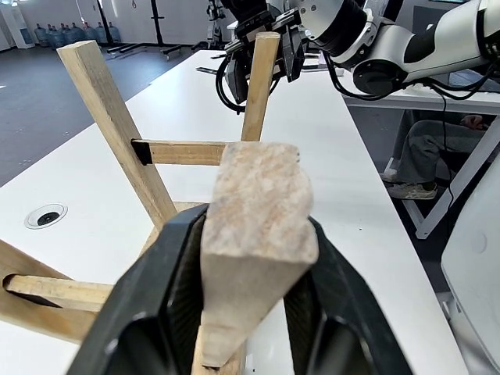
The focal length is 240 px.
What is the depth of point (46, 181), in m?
0.437
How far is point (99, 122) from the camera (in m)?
0.182
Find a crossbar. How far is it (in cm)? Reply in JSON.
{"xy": [188, 153], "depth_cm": 19.9}
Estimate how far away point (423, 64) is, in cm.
29.9
